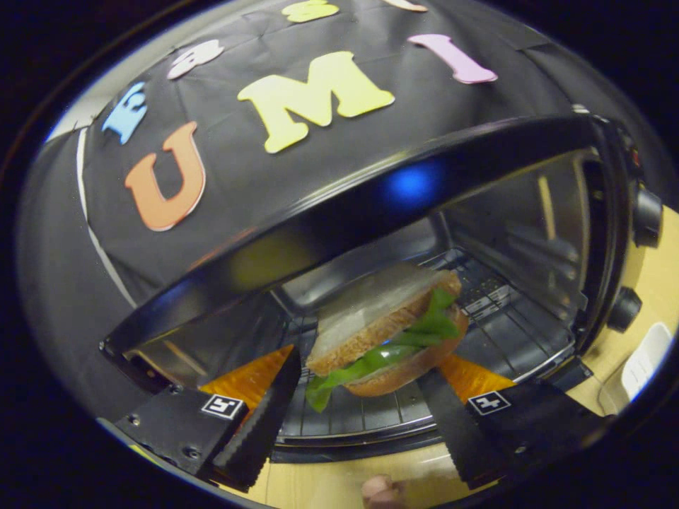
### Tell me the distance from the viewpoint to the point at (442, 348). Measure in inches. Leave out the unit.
4.0

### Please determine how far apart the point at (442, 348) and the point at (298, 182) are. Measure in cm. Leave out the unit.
46.4

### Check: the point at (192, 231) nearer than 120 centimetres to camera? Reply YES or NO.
YES

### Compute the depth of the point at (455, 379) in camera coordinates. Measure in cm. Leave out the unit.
8.3

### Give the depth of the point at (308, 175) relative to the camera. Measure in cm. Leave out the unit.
47.1

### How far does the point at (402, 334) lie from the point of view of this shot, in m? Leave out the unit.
0.106

